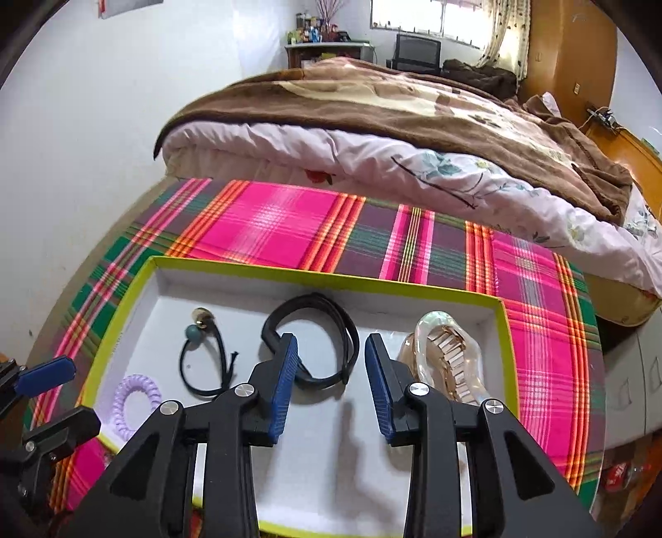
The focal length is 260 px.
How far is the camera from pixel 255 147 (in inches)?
20.44

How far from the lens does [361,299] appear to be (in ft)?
0.56

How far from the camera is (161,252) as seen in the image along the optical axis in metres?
0.23

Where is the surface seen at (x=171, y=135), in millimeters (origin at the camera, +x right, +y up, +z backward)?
(-455, 412, -545)

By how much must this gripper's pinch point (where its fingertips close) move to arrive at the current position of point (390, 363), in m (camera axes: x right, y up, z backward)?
(0.024, 0.002, 0.033)

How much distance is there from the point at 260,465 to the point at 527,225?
1.877 feet

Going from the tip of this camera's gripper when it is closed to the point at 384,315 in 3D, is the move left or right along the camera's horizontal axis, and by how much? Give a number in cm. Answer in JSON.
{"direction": "right", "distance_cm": 3.8}

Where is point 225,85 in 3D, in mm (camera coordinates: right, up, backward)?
(-723, 1345, -1291)

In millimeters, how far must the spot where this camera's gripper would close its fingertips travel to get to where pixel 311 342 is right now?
42

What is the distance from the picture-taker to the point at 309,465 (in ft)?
0.39

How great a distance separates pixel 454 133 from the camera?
0.55 meters

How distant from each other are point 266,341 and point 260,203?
17.2 centimetres

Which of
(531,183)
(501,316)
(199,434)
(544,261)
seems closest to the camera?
(199,434)

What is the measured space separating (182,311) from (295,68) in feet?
8.53

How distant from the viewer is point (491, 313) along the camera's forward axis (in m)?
0.15

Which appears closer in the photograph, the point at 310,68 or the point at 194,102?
the point at 194,102

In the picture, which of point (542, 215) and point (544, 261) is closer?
point (544, 261)

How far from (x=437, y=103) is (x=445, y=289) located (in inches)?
38.70

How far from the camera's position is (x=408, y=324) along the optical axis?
171 millimetres

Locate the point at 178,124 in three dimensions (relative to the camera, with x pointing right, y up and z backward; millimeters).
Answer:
(-430, 440, -536)

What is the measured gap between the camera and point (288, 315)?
0.559 feet

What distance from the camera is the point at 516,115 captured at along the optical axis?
0.95m

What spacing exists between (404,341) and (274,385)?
101 millimetres

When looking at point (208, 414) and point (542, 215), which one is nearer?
point (208, 414)

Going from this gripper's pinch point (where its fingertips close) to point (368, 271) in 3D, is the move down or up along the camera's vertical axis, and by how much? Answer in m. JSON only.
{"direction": "up", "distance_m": 0.042}

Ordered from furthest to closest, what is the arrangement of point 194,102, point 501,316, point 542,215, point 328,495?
1. point 194,102
2. point 542,215
3. point 501,316
4. point 328,495

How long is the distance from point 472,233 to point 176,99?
1626mm
